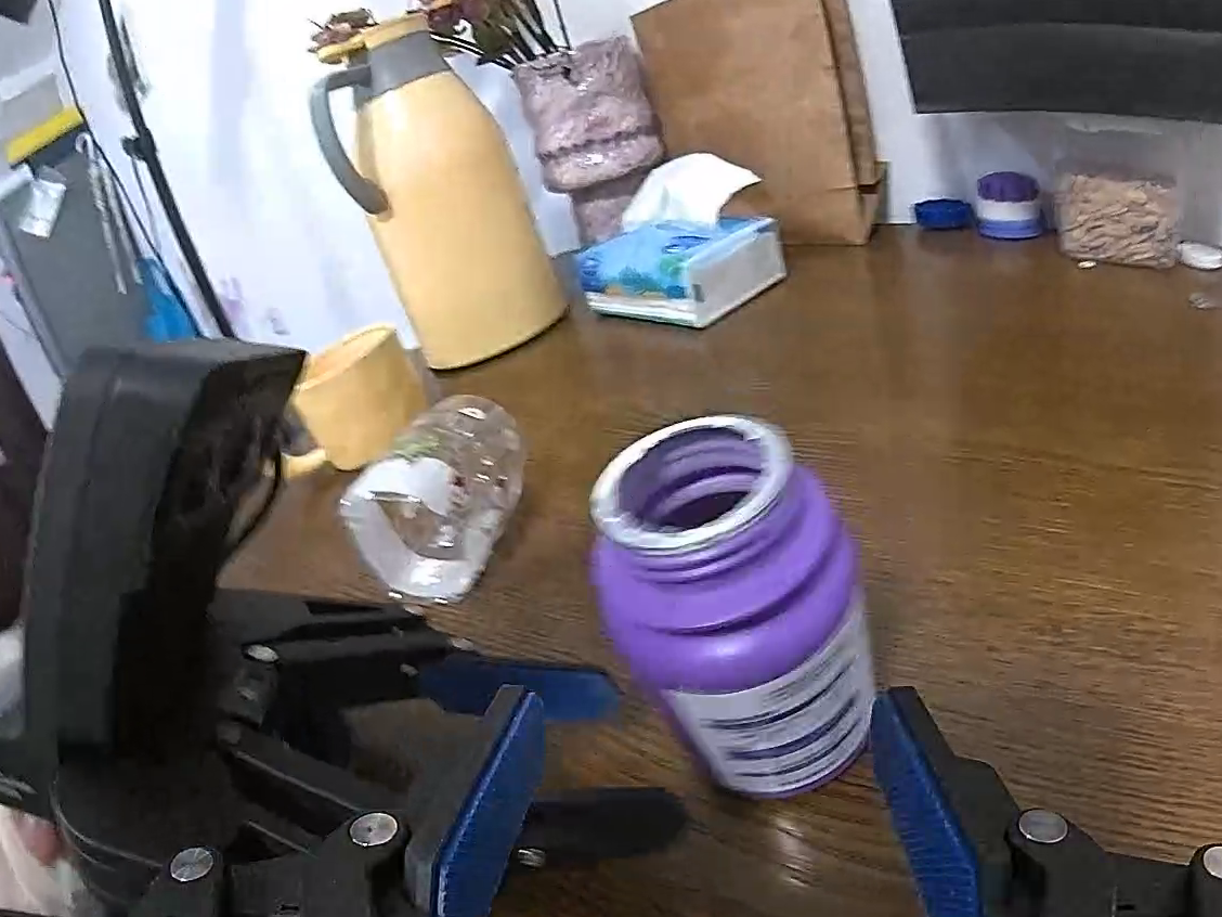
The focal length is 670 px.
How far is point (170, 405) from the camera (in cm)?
8.1
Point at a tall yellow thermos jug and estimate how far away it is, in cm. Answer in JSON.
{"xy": [431, 171], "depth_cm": 42.8}
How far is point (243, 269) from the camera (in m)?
1.302
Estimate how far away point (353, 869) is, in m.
0.065
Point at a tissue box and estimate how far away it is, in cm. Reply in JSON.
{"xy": [684, 274], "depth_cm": 42.8}
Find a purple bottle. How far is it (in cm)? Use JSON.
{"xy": [726, 582], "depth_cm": 13.3}
